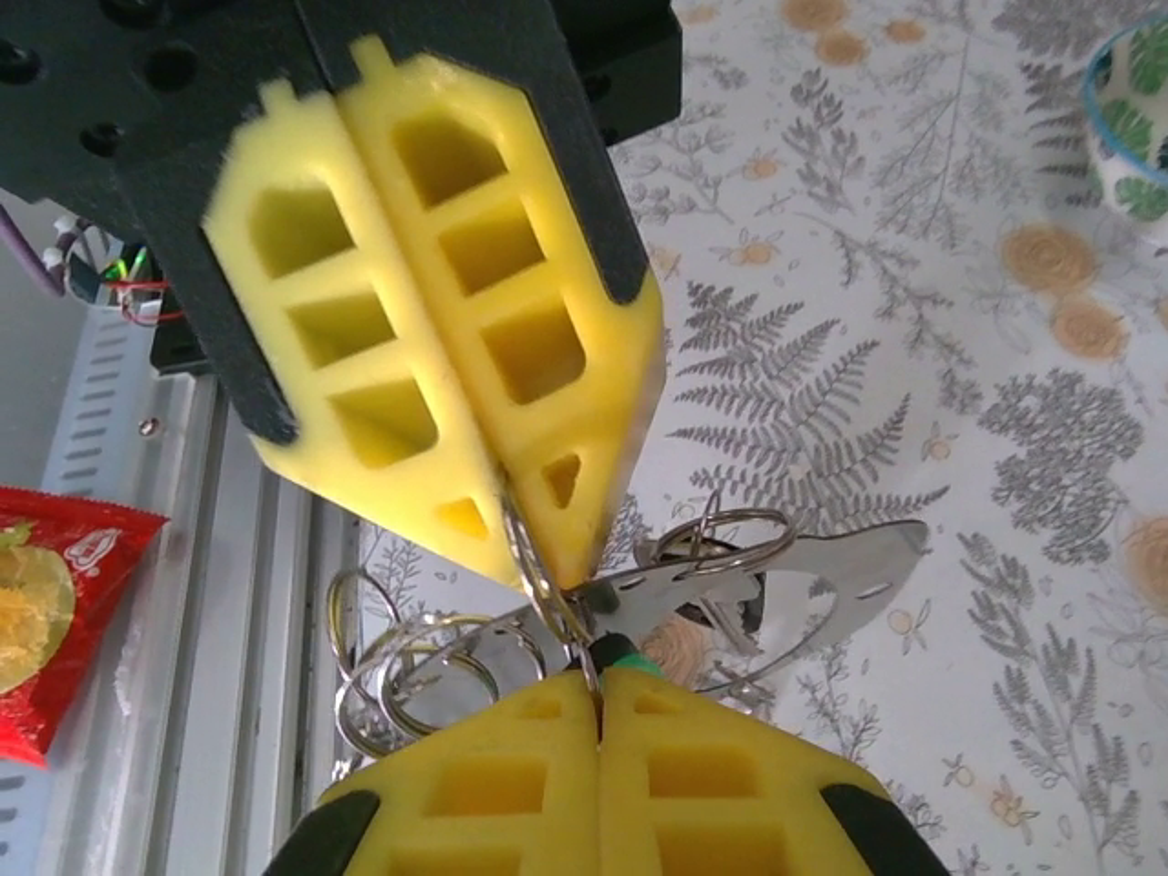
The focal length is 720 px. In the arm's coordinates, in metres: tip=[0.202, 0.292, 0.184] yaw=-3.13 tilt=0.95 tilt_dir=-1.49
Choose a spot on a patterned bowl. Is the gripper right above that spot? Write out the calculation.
Patterned bowl: pixel (1125, 86)
Going straight down, the gripper lands at: (640, 785)
Gap right in the picture ≈ 0.233 m
Gap up in the picture ≈ 0.276 m
Picture right, in the arm's axes = (cos(yaw), sin(yaw)) = (cos(-3.13), sin(-3.13)) = (-1.000, -0.012)
Picture up, in the arm's axes = (-sin(yaw), cos(yaw)) = (0.012, -1.000)
Move = gap right · picture right + gap up · picture up = 0.233 · (-1.000, -0.012) + 0.276 · (0.012, -1.000) = (-0.230, -0.279) m
Goal = tip + move = (0.202, 0.292) + (-0.230, -0.279) = (-0.028, 0.013) m
Length of the move = √((-0.230)² + (-0.279)²) = 0.362 m
Lined up (within 0.02 m)? 0.362 ≥ 0.02, so no
